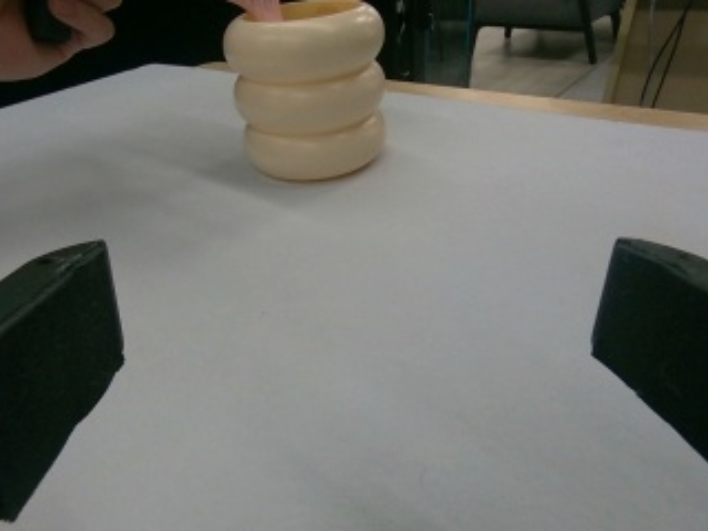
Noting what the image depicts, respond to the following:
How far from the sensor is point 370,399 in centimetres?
17.6

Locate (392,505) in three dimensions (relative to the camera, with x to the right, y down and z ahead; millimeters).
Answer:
(11, 71, 143)

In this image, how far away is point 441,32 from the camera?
67.73 inches

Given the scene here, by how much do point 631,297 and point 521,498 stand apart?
8.6 centimetres

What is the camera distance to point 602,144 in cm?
34.1

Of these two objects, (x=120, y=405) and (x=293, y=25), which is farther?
(x=293, y=25)

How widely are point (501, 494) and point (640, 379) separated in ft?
0.253

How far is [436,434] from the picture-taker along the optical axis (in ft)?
0.532

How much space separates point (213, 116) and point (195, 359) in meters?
0.330

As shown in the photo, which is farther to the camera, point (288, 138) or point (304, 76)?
point (288, 138)

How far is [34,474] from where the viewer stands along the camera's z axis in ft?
0.202

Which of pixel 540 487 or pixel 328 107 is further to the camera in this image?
pixel 328 107

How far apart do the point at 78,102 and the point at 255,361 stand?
1.644 feet

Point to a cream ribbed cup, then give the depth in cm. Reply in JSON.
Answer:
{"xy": [306, 94], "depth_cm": 29.0}

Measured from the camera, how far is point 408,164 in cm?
33.9

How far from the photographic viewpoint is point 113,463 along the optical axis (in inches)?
6.25

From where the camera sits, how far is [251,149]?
33.3cm

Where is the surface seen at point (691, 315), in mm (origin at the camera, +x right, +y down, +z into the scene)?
(50, 7, 75)
